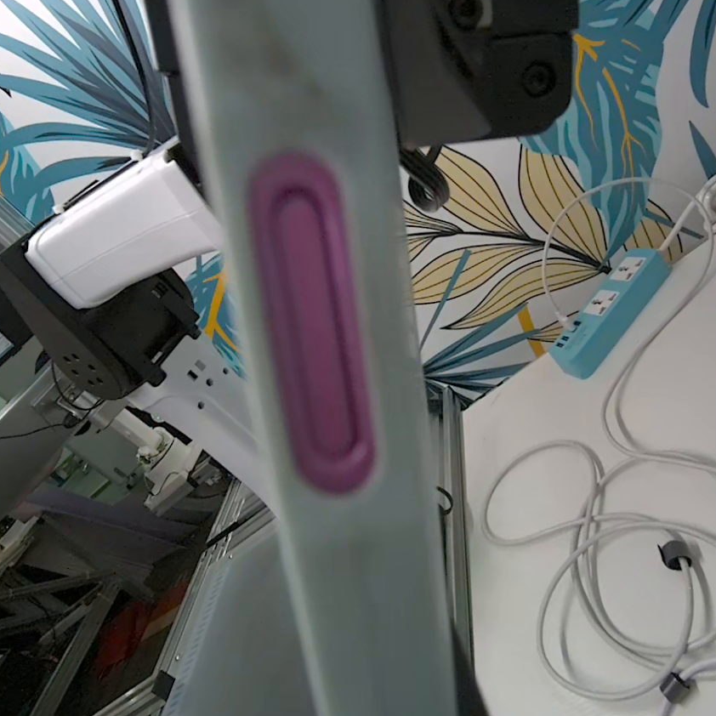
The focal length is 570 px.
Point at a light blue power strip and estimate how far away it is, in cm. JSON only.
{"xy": [594, 329], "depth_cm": 63.4}
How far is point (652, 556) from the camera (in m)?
0.43
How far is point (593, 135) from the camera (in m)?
0.68
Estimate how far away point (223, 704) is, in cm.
70.7
